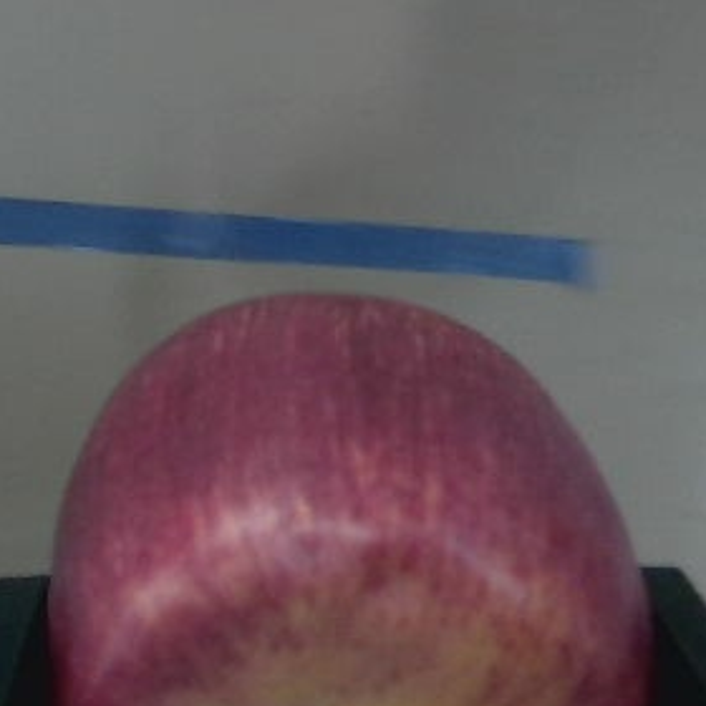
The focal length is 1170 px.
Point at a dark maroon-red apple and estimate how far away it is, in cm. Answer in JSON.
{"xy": [344, 578], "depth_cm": 12.7}
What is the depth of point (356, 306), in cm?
15.9
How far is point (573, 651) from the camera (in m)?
0.129
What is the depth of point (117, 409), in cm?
16.0
